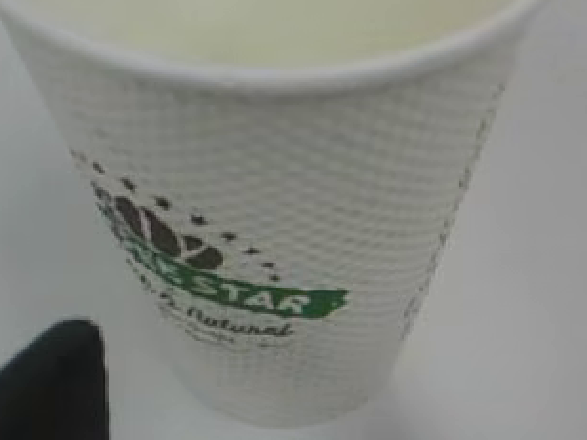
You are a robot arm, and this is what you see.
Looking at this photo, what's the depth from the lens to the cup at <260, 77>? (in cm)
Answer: 10.8
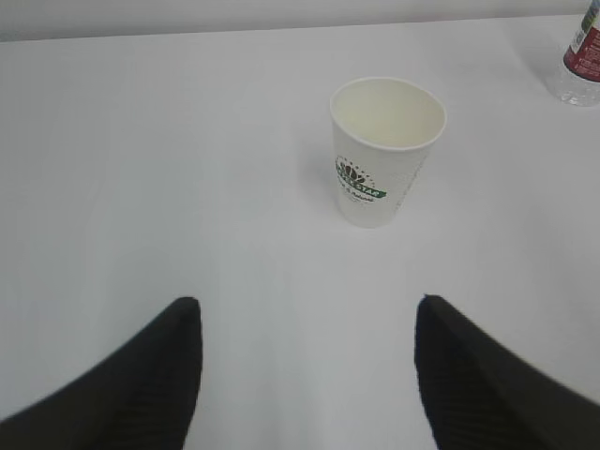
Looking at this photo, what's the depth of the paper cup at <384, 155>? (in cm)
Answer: 34.0
